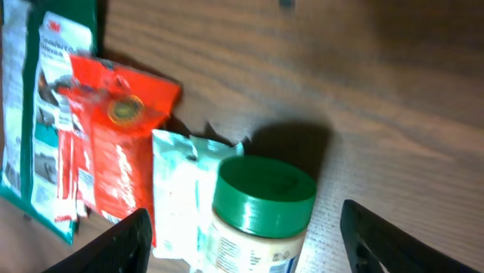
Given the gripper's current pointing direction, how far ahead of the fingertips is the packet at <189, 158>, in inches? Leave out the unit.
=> 3.9
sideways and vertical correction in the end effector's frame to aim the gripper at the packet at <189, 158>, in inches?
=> 1.6 to the left, 1.1 down
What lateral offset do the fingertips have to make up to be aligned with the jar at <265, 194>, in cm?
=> 1.4 to the right
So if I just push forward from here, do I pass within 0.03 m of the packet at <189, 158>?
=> no
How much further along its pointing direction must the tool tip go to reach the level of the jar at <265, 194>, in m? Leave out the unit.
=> 0.040
